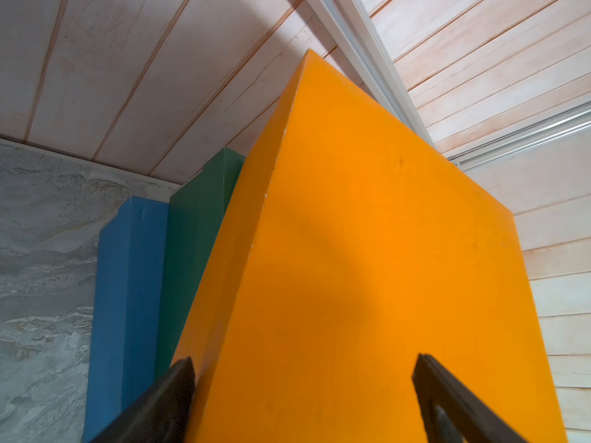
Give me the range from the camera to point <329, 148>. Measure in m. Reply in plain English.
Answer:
The distance between the lens and point <329, 148> is 0.139 meters.
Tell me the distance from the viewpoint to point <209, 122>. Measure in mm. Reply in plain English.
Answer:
The distance from the camera to point <209, 122> is 353 millimeters.
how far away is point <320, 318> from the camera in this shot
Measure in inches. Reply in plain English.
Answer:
The z-distance from the camera to point <320, 318> is 4.2 inches.
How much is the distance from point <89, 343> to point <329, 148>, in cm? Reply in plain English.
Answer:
Point <89, 343> and point <329, 148> are 36.5 centimeters apart.
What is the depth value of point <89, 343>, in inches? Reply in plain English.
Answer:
Measured from the camera, point <89, 343> is 12.2 inches away.
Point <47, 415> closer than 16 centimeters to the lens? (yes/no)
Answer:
No.
